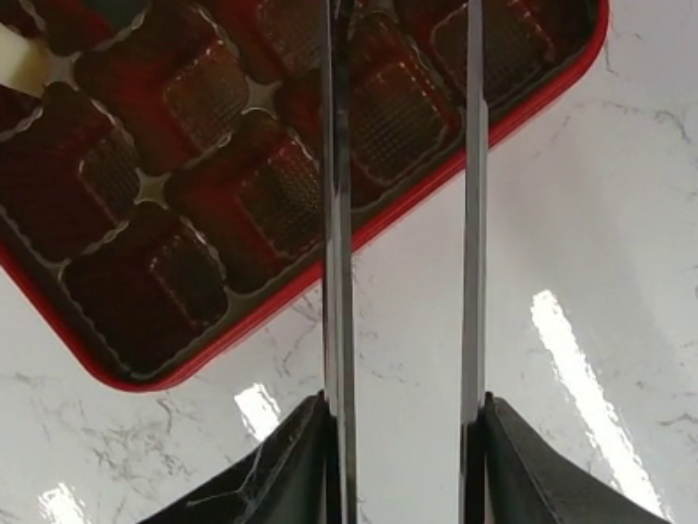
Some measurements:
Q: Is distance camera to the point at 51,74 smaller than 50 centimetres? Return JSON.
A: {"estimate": true}
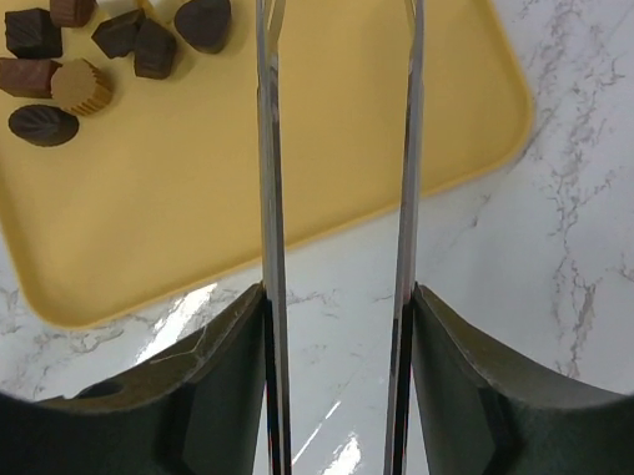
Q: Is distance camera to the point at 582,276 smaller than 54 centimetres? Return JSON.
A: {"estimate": true}
